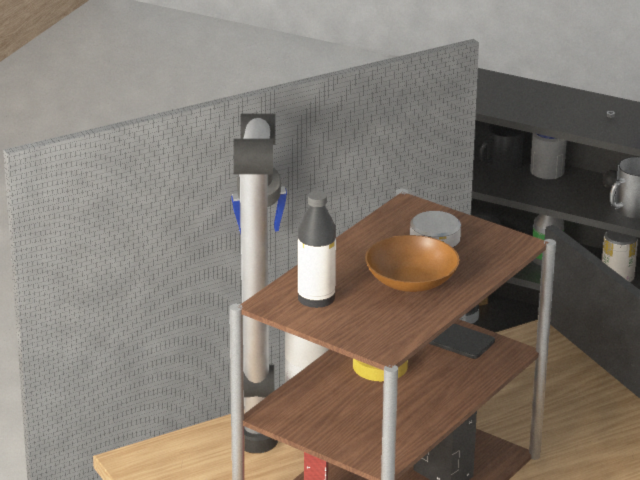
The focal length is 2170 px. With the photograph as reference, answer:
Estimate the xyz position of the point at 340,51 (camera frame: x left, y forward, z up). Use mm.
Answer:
(-69, 7287, 632)

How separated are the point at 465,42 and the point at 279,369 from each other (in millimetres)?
763

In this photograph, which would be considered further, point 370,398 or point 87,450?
point 87,450

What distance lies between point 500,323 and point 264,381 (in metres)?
1.331

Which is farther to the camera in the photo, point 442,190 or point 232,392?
point 442,190

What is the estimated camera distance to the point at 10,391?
18.094 ft

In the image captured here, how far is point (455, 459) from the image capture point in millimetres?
3765

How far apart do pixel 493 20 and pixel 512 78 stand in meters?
2.201

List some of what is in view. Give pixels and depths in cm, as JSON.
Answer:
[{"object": "bottle", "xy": [316, 254], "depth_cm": 344.0}]

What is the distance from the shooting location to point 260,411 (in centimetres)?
361.7

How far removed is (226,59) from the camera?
23.706ft

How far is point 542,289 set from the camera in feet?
12.193

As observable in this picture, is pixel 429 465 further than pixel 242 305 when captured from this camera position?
Yes

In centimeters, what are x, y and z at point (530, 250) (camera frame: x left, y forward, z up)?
(-35.4, 365.4, -1.8)

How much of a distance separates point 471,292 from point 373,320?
0.602 feet

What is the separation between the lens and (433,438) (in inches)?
139.94

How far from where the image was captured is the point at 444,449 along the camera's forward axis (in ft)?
12.339

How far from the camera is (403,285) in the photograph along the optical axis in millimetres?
3489
